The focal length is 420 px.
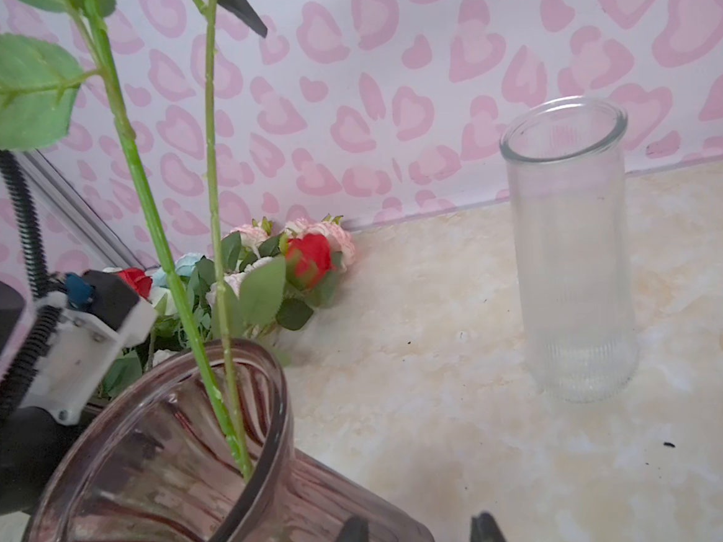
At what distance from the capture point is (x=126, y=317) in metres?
0.314

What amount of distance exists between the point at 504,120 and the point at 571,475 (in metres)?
0.397

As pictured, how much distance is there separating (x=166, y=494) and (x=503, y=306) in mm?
329

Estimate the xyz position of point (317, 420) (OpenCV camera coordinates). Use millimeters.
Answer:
(-41, 138, 410)

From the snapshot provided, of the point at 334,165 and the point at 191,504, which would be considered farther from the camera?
the point at 334,165

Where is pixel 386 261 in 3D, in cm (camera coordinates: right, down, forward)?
(3.6, -1.1, 55.3)

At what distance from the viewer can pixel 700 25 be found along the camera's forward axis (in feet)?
1.303

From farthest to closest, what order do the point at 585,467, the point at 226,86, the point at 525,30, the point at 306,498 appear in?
1. the point at 226,86
2. the point at 525,30
3. the point at 585,467
4. the point at 306,498

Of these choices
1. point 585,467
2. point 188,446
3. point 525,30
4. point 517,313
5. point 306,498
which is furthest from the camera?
point 525,30

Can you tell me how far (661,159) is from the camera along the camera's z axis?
0.481 meters

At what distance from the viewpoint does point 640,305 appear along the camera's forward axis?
1.128ft

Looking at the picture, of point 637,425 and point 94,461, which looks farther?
point 637,425

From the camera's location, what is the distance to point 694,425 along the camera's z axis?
258mm

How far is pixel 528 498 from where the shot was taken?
275mm

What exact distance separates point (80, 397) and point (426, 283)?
33.2 cm

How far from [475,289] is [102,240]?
729 millimetres

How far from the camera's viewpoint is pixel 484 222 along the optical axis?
0.524 metres

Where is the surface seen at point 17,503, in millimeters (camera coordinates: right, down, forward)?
(-188, 121, 249)

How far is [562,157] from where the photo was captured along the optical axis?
0.199 meters

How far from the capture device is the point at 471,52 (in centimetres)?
48.3

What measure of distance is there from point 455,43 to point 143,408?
0.468 m

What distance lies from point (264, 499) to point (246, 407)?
0.199ft

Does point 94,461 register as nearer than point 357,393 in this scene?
Yes
